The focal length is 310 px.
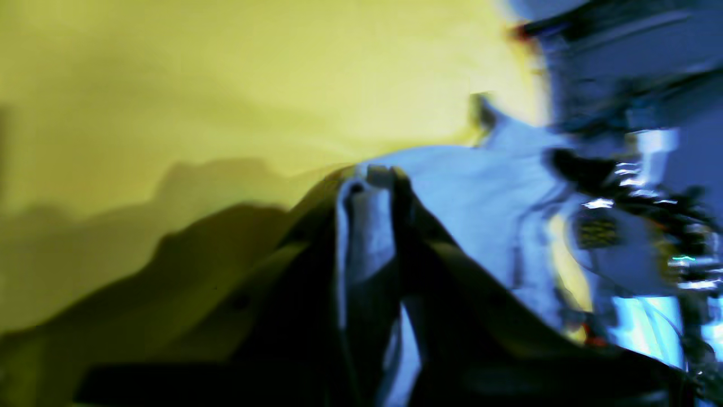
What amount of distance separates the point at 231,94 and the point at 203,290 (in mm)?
90

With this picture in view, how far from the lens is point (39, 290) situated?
0.09 meters

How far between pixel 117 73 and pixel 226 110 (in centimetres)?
4.0

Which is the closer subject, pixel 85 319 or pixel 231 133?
pixel 85 319

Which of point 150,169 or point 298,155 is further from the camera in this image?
point 298,155

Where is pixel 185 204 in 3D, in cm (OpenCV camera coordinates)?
(-7.4, -0.1, 12.4)

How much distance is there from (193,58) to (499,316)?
15.6 cm

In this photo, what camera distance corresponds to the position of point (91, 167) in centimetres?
10.6

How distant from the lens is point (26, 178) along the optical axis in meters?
0.10

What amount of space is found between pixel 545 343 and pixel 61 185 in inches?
5.68

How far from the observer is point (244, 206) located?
0.14 meters

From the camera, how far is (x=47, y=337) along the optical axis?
9.2cm

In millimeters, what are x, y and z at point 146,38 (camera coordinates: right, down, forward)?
(-91, -69, 125)

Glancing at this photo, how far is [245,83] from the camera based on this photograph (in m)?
0.15

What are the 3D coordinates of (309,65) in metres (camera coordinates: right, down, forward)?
(-0.034, -0.084, 0.181)

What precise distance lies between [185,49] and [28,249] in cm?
9.6

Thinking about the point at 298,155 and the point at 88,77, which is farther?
the point at 298,155

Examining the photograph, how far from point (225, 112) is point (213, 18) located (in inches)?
1.92

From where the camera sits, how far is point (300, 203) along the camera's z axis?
6.28 inches

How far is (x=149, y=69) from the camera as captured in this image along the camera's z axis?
0.12 meters

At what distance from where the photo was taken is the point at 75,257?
0.10 meters
